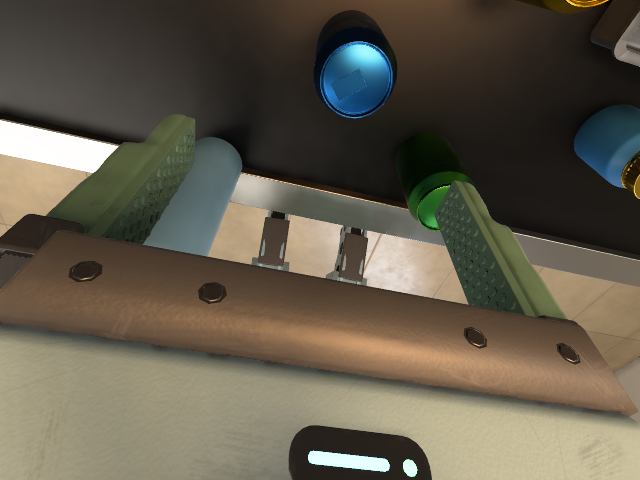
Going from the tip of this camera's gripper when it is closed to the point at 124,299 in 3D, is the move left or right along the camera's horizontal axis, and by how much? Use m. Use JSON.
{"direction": "left", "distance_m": 0.034}

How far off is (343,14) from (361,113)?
10.2 centimetres

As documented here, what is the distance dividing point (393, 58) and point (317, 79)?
5.9cm

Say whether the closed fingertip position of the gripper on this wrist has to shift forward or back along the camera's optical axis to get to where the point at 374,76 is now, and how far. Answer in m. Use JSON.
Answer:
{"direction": "forward", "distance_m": 0.107}

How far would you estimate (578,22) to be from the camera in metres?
0.330

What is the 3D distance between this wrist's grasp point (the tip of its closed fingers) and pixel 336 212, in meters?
0.316

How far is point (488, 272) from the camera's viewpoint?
0.115 metres

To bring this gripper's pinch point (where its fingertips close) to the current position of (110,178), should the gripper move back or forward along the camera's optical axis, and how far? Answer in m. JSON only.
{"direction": "back", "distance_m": 0.055}

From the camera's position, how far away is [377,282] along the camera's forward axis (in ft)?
6.213

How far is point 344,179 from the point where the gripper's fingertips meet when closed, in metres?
0.304

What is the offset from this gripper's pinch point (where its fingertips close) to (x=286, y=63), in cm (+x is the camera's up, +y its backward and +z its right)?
(15.5, -21.0, -3.8)

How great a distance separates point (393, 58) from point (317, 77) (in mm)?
58

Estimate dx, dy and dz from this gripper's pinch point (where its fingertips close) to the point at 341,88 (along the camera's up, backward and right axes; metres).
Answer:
(0.086, -0.112, 0.014)

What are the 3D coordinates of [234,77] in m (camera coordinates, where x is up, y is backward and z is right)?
(0.175, -0.370, -0.092)

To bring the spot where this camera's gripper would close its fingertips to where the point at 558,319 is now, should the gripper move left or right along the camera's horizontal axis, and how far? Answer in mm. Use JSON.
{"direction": "right", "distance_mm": 63}

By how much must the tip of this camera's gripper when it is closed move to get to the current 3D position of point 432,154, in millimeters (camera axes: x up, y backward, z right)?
(57, -200, 112)

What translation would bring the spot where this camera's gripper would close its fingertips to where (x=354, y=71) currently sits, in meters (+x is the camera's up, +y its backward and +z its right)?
(0.095, -0.104, 0.023)

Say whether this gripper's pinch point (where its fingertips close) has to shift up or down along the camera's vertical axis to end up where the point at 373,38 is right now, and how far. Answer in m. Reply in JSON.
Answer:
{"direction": "up", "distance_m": 0.114}

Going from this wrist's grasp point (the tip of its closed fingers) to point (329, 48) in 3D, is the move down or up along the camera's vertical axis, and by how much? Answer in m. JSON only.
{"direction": "up", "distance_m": 0.110}

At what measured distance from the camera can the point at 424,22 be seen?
333mm
